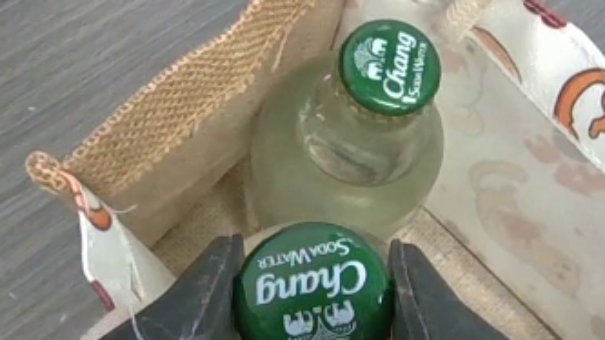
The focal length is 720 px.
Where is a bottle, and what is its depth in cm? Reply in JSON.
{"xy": [346, 139], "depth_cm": 20.6}
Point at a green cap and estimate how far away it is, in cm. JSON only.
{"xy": [313, 291], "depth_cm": 11.4}
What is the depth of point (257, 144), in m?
0.231
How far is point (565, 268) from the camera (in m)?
0.279
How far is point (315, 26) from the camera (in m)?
0.238
